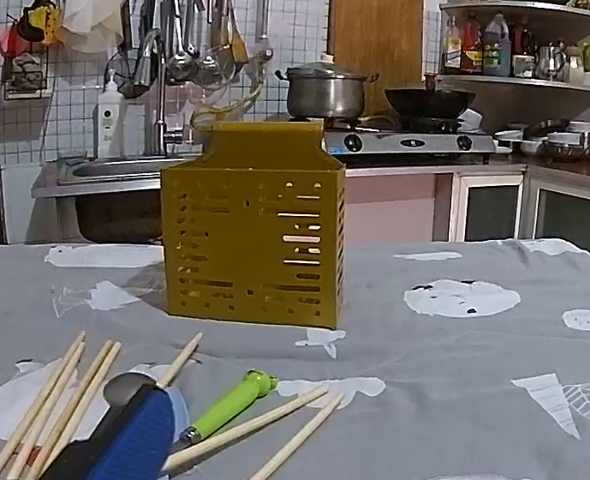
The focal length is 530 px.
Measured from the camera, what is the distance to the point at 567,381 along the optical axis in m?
0.32

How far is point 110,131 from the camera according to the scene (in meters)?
1.61

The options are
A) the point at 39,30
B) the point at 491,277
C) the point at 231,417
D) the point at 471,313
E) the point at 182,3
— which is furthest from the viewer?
the point at 182,3

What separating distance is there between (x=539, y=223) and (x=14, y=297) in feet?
5.37

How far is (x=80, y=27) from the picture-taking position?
1397 mm

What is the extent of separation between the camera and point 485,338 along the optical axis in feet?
1.31

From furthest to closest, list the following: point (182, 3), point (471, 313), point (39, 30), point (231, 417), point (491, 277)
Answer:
point (182, 3) > point (39, 30) > point (491, 277) > point (471, 313) > point (231, 417)

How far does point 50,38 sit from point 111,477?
1652 millimetres

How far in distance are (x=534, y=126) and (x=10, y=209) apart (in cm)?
214.2

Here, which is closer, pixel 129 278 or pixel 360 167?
pixel 129 278

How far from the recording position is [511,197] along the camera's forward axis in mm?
1691

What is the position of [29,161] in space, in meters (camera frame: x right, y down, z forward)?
(-0.896, -0.249, 1.592)

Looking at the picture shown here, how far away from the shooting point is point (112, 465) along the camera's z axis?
84 mm

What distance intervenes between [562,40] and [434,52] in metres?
0.57

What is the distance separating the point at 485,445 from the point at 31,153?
1698 millimetres

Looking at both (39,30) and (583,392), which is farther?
(39,30)

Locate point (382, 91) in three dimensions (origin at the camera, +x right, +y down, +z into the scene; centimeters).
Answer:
(33.1, -58.1, 198.6)

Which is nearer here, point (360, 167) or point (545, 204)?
point (360, 167)

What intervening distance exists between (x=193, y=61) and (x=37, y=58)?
1.693 feet

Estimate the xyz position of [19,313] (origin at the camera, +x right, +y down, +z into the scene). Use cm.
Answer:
(-26.2, 6.8, 44.5)

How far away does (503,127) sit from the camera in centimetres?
226.9

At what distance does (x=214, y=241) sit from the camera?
0.44 metres

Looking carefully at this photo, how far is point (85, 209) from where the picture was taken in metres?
1.27
